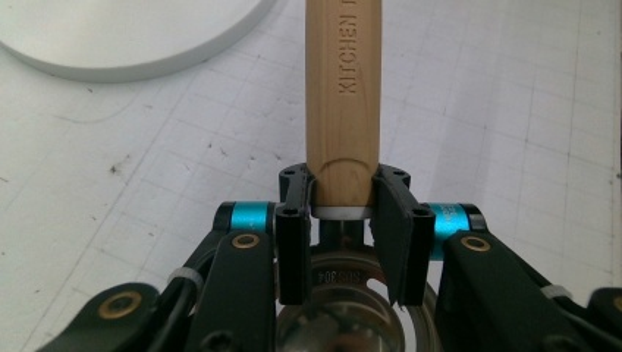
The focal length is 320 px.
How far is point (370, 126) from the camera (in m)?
0.083
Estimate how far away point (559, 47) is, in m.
0.208
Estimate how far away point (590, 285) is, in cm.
15.1
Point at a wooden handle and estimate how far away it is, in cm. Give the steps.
Position in the image: (344, 21)
Endpoints: (307, 103), (379, 103)
Apparent size = 379 - 307 = 72 px
Physical size ≈ 1.9 cm
Distance from the camera = focal length × physical size / apparent size = 320 × 1.9 / 72 = 8.4 cm
